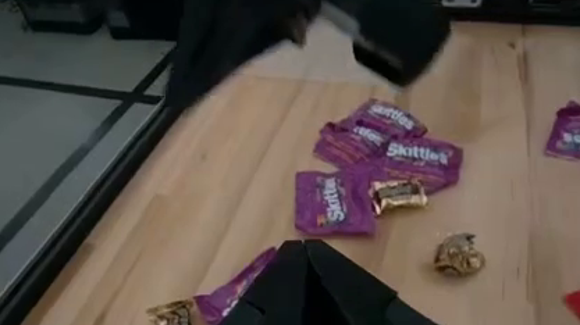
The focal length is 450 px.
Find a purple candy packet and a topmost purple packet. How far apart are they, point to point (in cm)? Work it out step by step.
Purple candy packet: at (216, 303), depth ≈ 36.4 cm
Topmost purple packet: at (380, 115), depth ≈ 48.9 cm
Offset across the image ≈ 23.8 cm
Depth offset = 48.9 − 36.4 = 12.5 cm
Total distance = √(offset across the image² + depth offset²) = √(23.8² + 12.5²) = 26.9 cm
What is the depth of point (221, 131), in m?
0.53
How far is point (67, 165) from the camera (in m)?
1.86
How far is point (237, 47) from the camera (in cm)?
21.6
